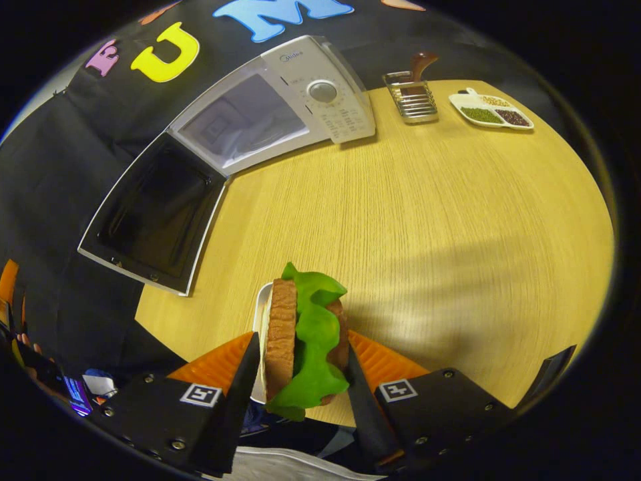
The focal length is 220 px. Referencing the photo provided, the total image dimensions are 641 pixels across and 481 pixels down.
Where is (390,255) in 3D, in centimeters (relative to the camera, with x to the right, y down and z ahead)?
(7.9, 1.9, 22.9)

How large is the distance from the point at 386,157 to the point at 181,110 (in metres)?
0.776

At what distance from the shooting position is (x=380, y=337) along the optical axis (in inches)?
7.45

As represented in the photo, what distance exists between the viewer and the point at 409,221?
23.8 cm

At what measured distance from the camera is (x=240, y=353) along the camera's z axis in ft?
0.330

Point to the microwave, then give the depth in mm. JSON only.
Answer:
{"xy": [326, 87], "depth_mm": 232}

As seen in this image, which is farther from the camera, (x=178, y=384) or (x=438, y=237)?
(x=438, y=237)

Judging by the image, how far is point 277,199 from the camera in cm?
36.8

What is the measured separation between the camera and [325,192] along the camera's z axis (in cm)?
32.4

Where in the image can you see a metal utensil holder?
(411, 93)

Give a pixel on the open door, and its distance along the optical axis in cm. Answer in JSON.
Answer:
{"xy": [159, 214], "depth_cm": 31.3}

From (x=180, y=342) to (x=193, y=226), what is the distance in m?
0.269

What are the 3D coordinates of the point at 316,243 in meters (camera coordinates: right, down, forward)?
(-0.006, 0.005, 0.283)

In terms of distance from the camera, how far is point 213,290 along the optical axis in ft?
1.069

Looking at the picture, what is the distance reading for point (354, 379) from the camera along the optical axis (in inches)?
3.52

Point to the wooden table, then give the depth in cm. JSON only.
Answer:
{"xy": [433, 220], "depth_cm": 22.4}

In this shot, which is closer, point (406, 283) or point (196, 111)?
point (406, 283)

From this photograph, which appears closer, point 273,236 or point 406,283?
point 406,283

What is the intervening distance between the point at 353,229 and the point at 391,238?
0.052 metres

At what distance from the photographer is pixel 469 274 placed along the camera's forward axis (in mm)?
178

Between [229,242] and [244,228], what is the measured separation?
4.1cm
